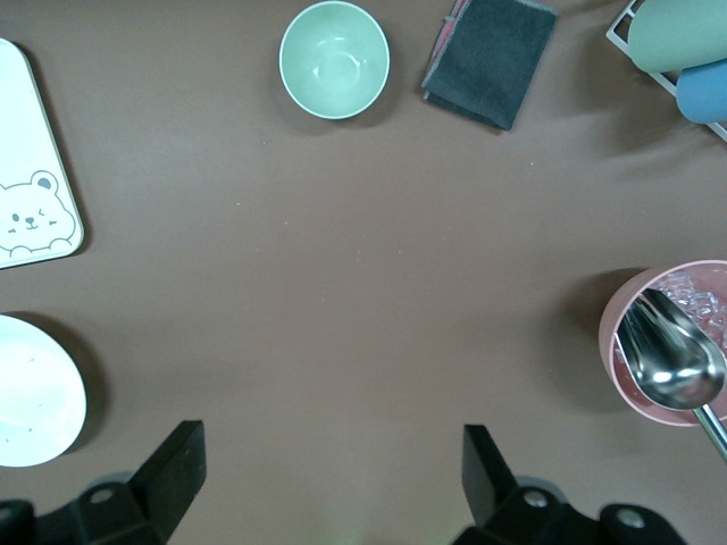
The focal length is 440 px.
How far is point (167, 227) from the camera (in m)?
0.573
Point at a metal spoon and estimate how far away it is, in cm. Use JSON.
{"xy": [677, 366], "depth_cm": 51.2}
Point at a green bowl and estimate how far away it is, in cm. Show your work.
Location: (334, 48)
Edge pixels: (280, 60), (389, 60)
Apparent size = 389 - 280 = 109 px
Actual size ≈ 12.0 cm
Distance from the camera = focal length × actual size / apparent size = 440 × 12.0 / 109 = 48.4 cm
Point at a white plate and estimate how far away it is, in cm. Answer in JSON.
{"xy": [41, 385], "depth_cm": 61.6}
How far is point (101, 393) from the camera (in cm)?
62.6
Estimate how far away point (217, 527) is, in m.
0.665
